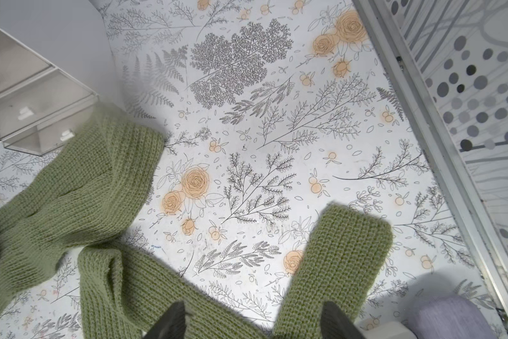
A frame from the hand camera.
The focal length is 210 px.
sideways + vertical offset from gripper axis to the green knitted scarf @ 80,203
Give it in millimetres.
left: 248 mm; down: 63 mm
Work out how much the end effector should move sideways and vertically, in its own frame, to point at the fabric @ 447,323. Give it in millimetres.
right: 181 mm; down: 104 mm
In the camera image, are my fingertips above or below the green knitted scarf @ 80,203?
below
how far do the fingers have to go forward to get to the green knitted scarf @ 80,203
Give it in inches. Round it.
8 in
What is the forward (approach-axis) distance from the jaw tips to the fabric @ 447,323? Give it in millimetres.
66 mm
